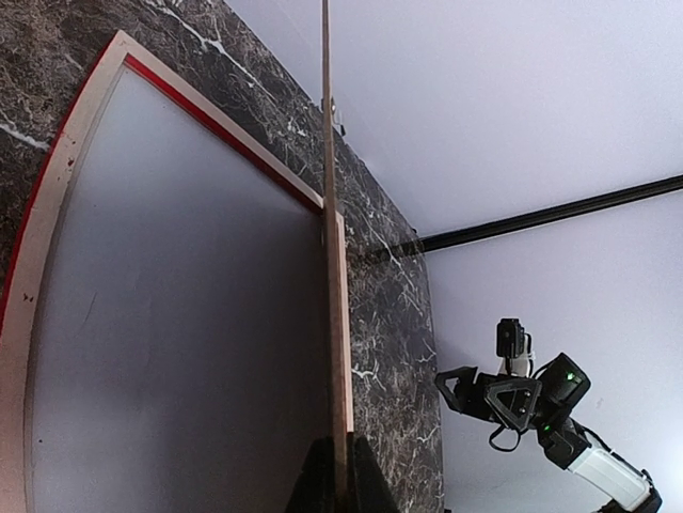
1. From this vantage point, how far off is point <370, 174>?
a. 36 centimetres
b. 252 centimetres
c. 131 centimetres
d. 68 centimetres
d
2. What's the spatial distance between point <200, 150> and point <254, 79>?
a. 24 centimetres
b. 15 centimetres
b
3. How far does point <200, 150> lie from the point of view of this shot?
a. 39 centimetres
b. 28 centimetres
b
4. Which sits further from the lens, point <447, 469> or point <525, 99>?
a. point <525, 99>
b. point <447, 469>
b
